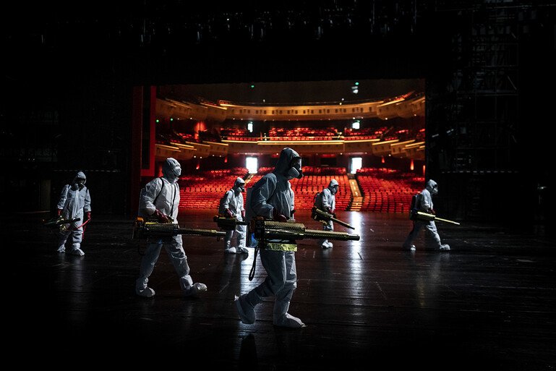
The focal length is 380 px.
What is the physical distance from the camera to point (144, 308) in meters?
3.96

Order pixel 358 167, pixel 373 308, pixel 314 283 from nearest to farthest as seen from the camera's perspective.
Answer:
1. pixel 373 308
2. pixel 314 283
3. pixel 358 167

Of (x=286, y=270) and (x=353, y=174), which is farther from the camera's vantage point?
(x=353, y=174)

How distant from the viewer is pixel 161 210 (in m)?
4.42

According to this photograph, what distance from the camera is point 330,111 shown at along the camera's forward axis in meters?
39.3

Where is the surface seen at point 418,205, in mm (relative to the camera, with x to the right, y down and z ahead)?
(2970, 426, 8102)

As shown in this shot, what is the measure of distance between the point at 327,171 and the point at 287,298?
110 feet

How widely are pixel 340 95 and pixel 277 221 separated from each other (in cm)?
3948

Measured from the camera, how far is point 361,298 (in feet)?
14.5

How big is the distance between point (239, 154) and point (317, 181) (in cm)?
1236

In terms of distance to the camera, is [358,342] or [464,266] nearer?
[358,342]

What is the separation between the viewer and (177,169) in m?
4.52

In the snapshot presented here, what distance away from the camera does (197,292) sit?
14.5 ft

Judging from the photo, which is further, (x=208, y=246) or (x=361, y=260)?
(x=208, y=246)

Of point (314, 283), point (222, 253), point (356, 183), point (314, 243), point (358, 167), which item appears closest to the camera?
point (314, 283)

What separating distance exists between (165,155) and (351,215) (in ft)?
51.4

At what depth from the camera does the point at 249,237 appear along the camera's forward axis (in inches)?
132

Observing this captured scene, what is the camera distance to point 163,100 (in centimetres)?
2922

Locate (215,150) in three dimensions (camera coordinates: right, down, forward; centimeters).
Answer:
(-590, -336, 3650)

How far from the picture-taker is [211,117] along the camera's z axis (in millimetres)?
37312

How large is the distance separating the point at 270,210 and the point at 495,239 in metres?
9.18

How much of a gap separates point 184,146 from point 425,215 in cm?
2618

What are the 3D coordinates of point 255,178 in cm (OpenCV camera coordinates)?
(-203, -65, 3481)
